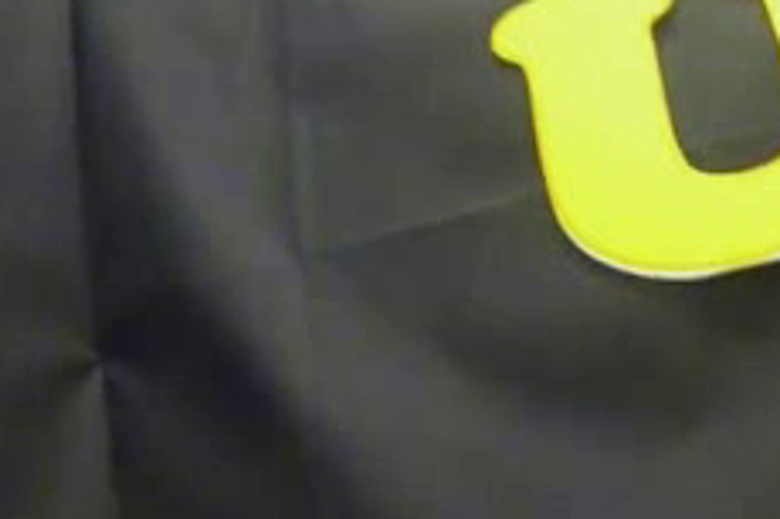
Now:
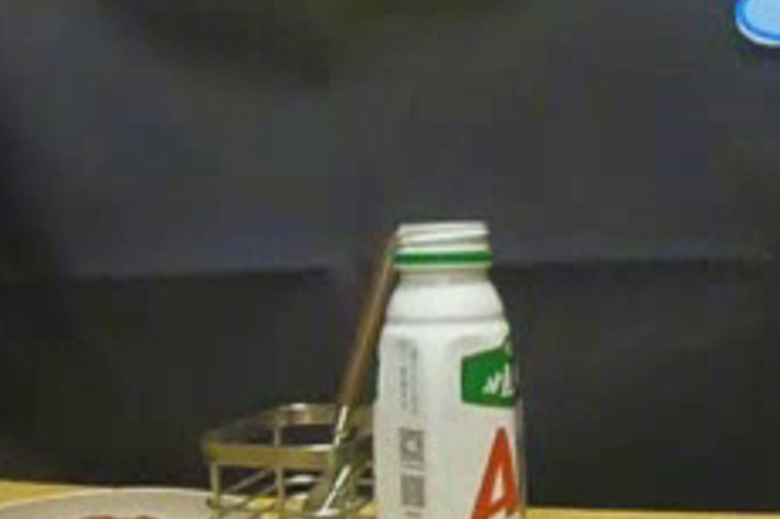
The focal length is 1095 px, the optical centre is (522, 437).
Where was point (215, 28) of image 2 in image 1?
[572, 375]
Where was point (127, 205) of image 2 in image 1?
out of view
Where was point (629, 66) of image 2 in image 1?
out of view
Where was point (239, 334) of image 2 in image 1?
out of view
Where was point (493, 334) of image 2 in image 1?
out of view
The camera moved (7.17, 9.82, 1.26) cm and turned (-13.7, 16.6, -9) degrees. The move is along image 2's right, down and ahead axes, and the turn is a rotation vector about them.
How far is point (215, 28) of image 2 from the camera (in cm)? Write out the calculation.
Match in image 1: (572, 375)
Lens distortion: too large to triangulate
Estimated depth ≈ 75.9 cm
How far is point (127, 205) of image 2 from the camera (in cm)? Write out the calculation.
Match in image 1: out of view, so can't triangulate
Estimated depth ≈ 78.4 cm
